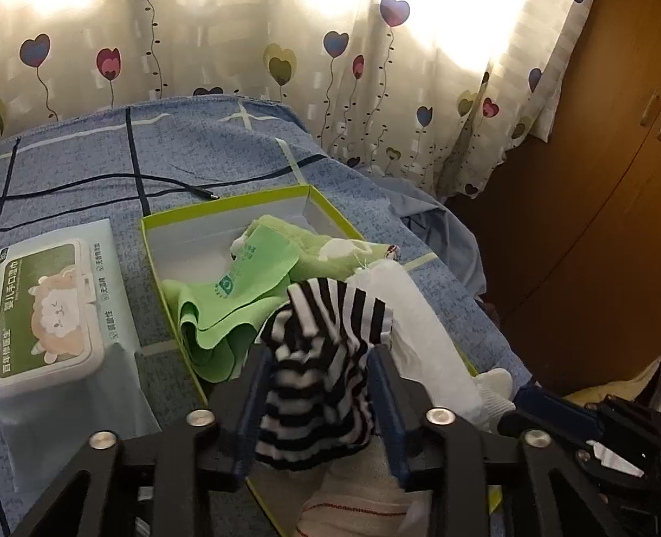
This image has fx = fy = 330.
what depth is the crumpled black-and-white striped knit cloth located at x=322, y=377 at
approx. 12.0 cm
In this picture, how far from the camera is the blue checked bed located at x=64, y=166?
approx. 26.9 cm
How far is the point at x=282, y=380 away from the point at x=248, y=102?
approx. 43.4 cm
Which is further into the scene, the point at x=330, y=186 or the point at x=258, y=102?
the point at x=258, y=102
